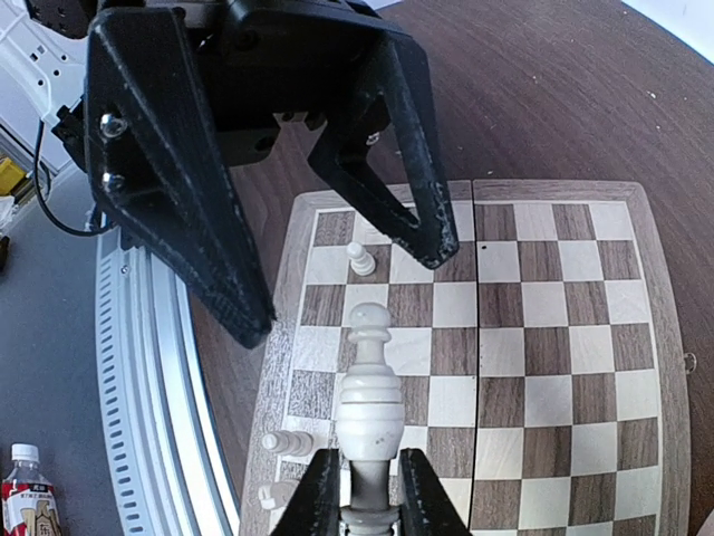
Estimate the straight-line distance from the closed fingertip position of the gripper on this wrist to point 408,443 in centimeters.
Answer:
12.4

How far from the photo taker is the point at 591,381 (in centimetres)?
19.1

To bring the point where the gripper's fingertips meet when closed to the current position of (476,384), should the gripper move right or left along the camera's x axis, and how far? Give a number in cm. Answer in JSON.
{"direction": "right", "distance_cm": 6.6}

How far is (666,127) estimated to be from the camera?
0.281 meters

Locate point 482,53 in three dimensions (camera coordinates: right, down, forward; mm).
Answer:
(141, -249, 383)

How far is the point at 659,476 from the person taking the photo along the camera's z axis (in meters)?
0.152

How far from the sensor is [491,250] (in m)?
0.245

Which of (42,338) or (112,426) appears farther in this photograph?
(42,338)

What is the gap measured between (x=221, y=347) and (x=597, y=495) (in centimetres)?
28.8

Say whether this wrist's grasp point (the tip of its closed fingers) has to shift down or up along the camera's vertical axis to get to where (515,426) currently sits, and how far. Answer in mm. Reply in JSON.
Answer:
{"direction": "down", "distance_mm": 38}

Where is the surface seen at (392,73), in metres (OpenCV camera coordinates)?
(0.010, -0.064, 0.115)

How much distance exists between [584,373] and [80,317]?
1.555ft

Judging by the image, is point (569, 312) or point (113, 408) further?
point (113, 408)

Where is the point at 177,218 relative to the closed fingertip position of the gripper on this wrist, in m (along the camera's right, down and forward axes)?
(-0.052, -0.067, 0.003)

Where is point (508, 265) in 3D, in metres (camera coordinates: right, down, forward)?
(0.096, 0.000, 0.237)

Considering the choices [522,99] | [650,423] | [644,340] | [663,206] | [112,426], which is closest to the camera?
[650,423]

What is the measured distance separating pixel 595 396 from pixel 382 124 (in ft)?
0.630

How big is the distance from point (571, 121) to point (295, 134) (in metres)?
0.283

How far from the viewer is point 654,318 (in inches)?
7.68

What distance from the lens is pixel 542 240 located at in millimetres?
239

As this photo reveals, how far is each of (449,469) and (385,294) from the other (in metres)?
0.118

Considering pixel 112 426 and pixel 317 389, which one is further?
pixel 112 426

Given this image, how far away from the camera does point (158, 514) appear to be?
23.0 cm

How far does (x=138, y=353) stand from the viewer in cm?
30.2

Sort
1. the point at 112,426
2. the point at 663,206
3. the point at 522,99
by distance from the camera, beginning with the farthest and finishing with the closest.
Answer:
1. the point at 522,99
2. the point at 112,426
3. the point at 663,206

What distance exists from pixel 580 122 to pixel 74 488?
0.613 meters

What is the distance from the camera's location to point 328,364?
0.778 ft
